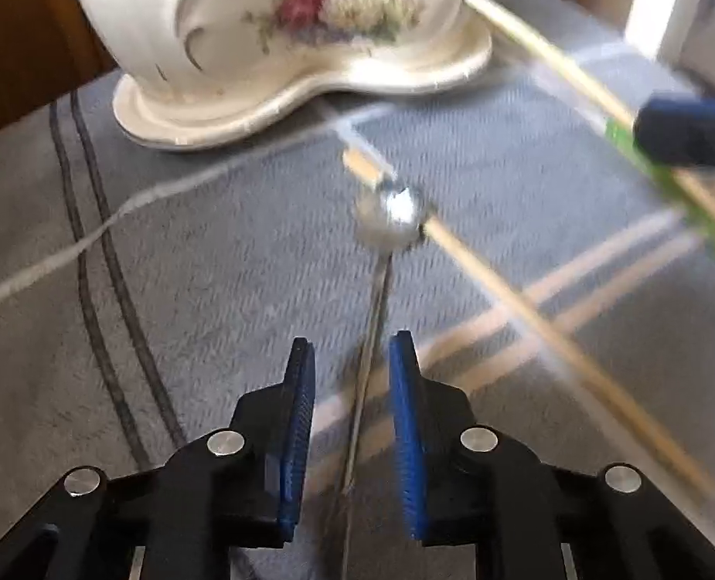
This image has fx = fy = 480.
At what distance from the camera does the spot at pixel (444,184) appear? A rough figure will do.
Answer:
0.19 meters
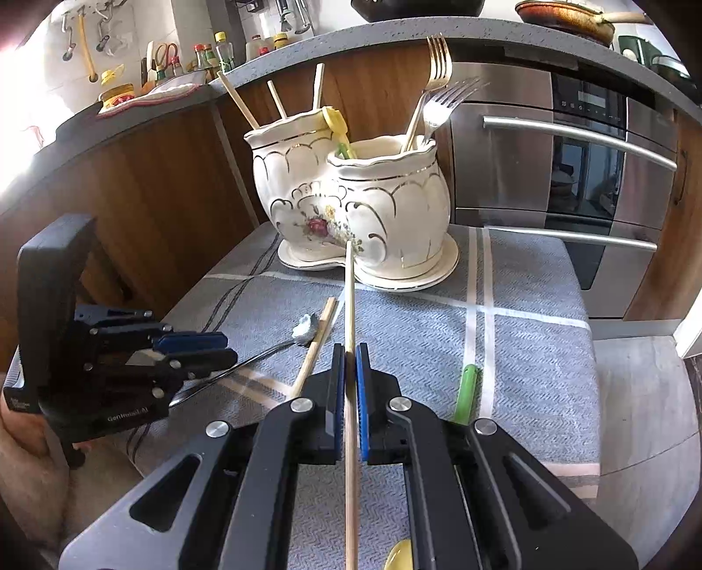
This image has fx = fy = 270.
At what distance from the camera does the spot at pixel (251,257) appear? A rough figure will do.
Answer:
0.33 meters
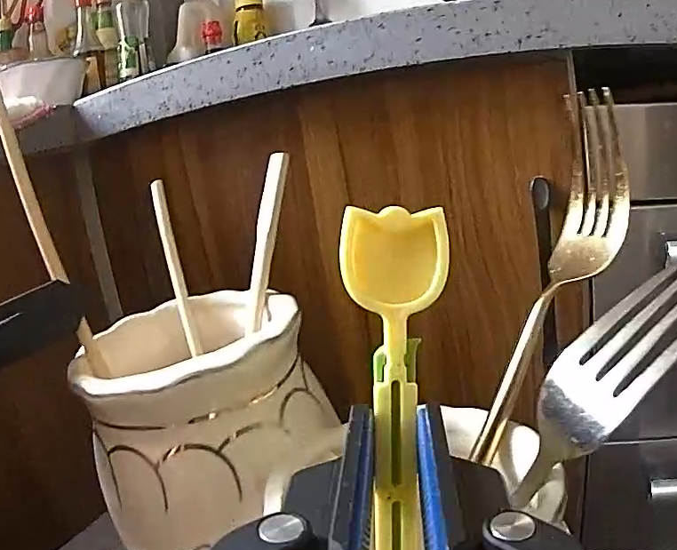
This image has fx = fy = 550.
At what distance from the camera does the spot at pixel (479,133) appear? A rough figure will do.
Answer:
0.39 meters
